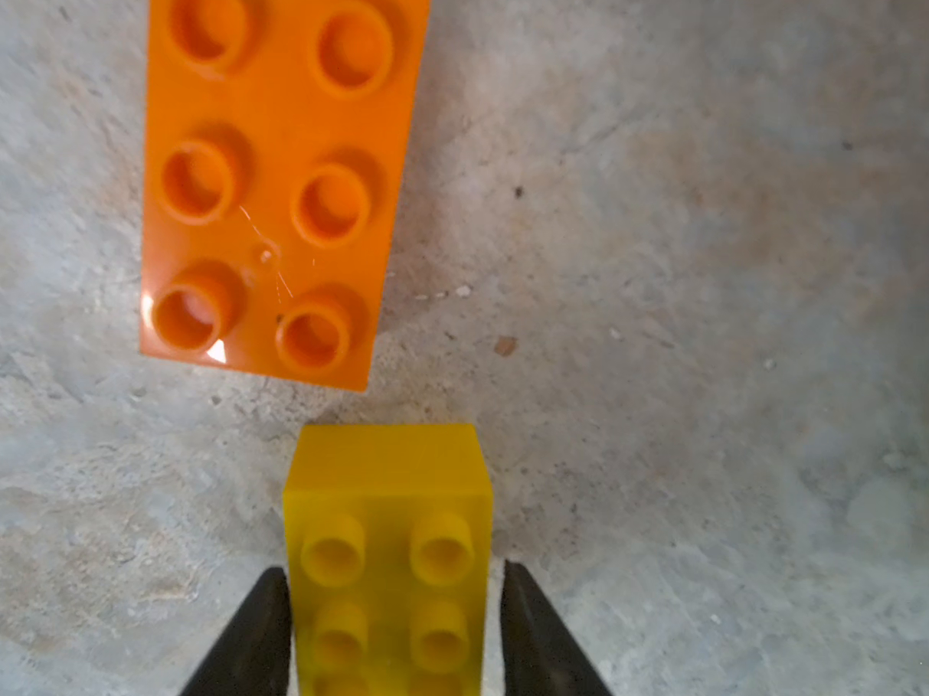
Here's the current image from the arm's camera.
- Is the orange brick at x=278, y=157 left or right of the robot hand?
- left
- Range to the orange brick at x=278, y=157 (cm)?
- around 7 cm
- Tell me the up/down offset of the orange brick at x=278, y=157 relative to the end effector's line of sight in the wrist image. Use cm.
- up: 7 cm
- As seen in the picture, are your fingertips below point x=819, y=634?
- no
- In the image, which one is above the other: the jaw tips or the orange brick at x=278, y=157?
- the orange brick at x=278, y=157
